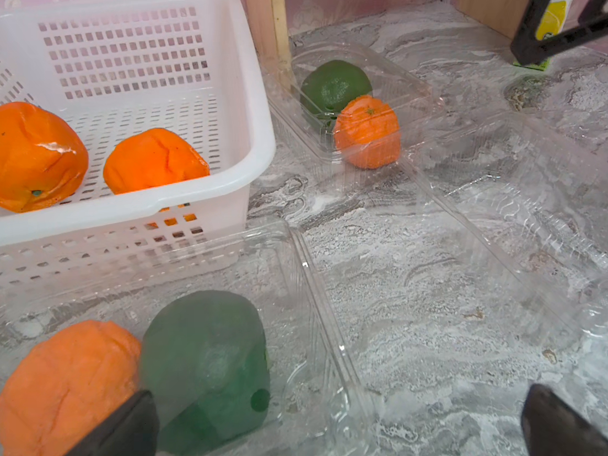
To push the green fruit at (204, 357) toward the gripper, which side of it should your hand go on, left or right, as seen from the camera?
1. left 2. right
1

Of the two upright gridlines in a rule-of-thirds overlay, which one, right or left, is closer to the bright lumpy orange at (75, 375)?
1. right 2. left
2

If you flipped this picture across its horizontal axis, on which side of the bright lumpy orange at (75, 375) would the green fruit at (204, 357) be: right or left?
1. right 2. left
1

